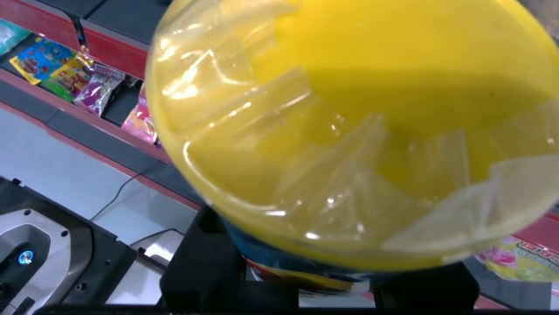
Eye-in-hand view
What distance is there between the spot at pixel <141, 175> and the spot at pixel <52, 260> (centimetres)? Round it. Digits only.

84

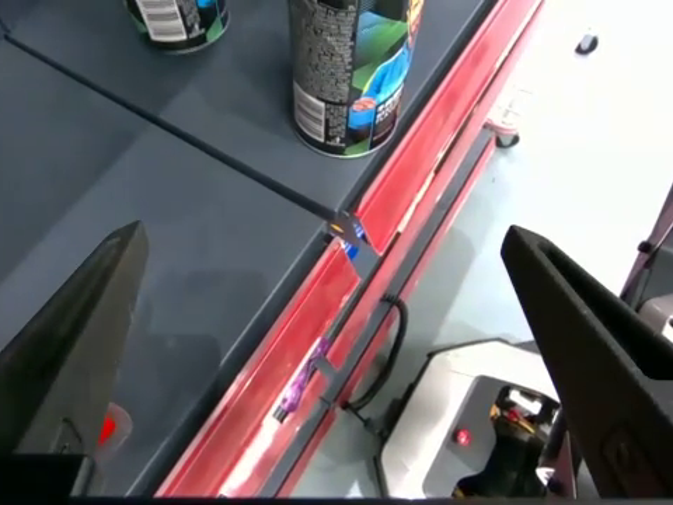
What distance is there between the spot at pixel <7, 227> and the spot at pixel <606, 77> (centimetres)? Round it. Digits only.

171

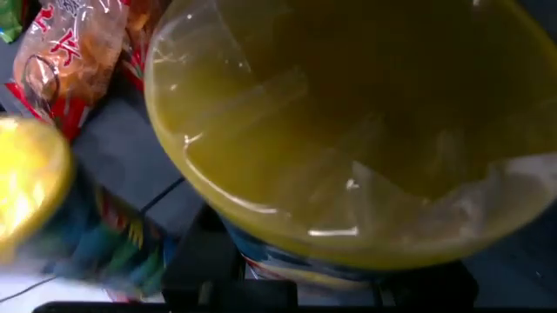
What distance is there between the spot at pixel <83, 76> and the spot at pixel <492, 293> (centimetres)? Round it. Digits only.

53

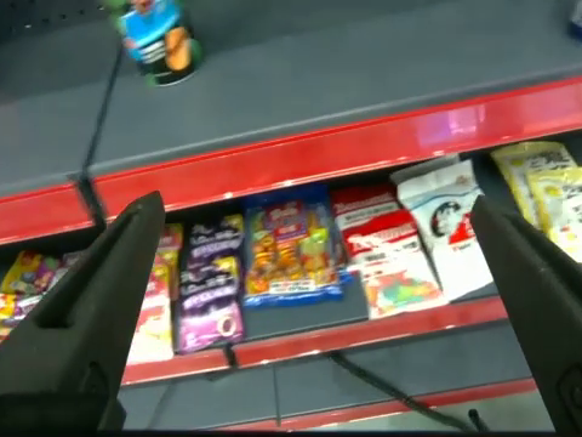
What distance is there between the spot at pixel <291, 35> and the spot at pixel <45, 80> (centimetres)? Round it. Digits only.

28

